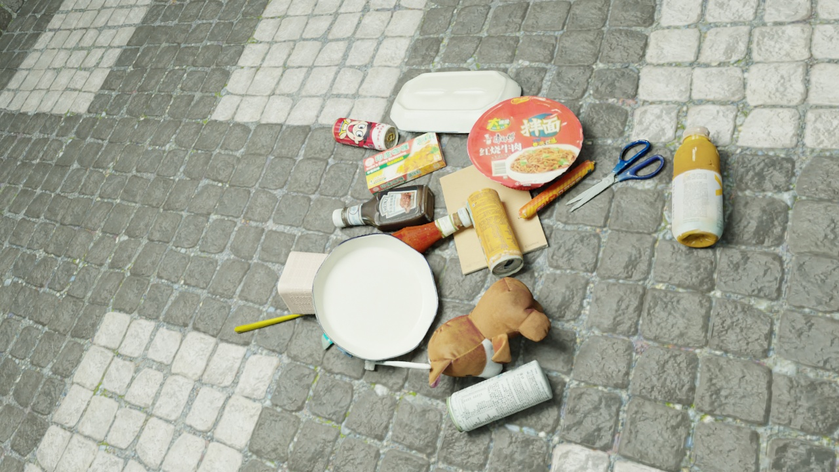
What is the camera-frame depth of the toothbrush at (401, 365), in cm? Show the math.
Opposite edges: (364, 365), (430, 366)
Real span across the view ≈ 10.4 cm
Span in pixels = √((430 - 364)² + (366 - 365)²) = 66 px
Focal length ≈ 600 px
Distance = focal length × real span / span in pixels = 600 × 10.4 / 66 = 94.5 cm
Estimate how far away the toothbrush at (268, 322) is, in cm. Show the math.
Opposite edges: (234, 330), (301, 315)
Real span across the view ≈ 12.9 cm
Span in pixels = √((301 - 234)² + (330 - 315)²) = 69 px
Distance = focal length × real span / span in pixels = 600 × 12.9 / 69 = 112.2 cm
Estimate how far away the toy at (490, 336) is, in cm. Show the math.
Opposite edges: (429, 384), (537, 302)
Real span across the view ≈ 20.4 cm
Span in pixels = √((537 - 429)² + (384 - 302)²) = 136 px
Distance = focal length × real span / span in pixels = 600 × 20.4 / 136 = 90.0 cm
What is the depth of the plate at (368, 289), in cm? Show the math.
Opposite edges: (375, 233), (375, 361)
Real span across the view ≈ 20.9 cm
Span in pixels = 361 - 233 = 128 px
Distance = focal length × real span / span in pixels = 600 × 20.9 / 128 = 98.0 cm
